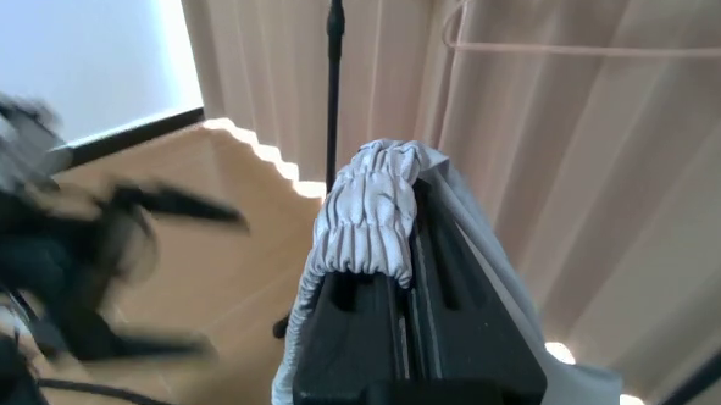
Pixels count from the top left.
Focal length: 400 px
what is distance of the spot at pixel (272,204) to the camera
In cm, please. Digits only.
154.8
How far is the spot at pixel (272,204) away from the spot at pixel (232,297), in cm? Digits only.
42.8
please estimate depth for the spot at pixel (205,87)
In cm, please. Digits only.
164.4
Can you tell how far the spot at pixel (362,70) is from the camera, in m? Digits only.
1.079
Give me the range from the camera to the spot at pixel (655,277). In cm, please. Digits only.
85.4
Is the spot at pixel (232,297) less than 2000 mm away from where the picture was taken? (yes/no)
Yes
